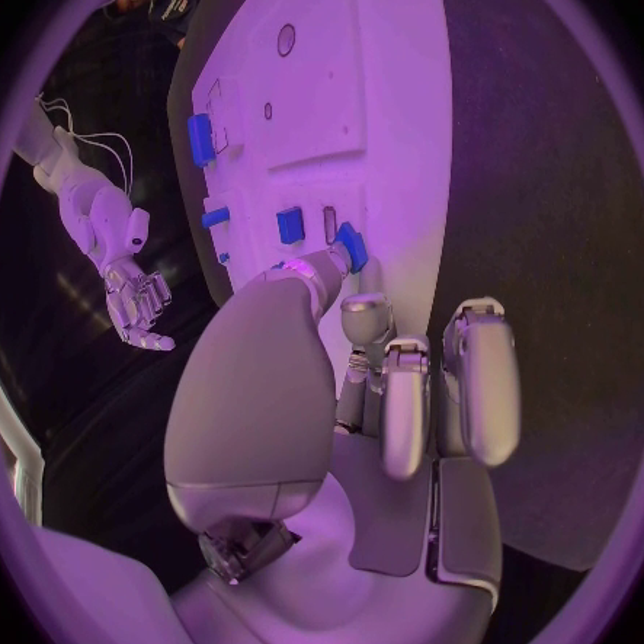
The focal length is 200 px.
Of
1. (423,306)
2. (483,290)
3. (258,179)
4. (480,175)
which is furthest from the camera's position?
(258,179)

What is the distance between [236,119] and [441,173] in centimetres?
20.2

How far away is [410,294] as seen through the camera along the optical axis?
0.124 metres

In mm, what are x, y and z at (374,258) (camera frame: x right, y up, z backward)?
(36, 35, -131)

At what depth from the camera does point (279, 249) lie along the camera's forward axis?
19.9cm

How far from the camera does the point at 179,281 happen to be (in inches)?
38.17

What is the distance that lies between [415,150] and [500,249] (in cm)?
6.2

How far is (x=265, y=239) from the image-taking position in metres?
0.219

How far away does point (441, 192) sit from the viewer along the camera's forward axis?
8.5 centimetres

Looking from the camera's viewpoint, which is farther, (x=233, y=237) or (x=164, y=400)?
(x=164, y=400)

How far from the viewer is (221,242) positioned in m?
0.299

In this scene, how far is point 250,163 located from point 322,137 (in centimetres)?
11.5

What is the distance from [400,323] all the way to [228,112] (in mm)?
237

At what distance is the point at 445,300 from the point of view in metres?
0.109

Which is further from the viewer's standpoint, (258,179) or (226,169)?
(226,169)

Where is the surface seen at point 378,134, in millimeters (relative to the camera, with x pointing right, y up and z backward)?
(32, 86, -91)

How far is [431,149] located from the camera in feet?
0.256

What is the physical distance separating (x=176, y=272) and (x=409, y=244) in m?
1.225

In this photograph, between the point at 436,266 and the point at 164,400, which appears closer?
the point at 436,266

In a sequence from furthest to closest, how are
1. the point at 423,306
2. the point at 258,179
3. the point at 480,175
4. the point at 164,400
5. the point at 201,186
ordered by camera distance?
the point at 164,400 → the point at 201,186 → the point at 258,179 → the point at 423,306 → the point at 480,175

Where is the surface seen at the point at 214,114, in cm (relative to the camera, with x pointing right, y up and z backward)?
(-13.3, 20.2, -16.9)

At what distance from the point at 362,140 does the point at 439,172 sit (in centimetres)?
4.7

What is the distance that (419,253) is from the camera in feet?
0.356
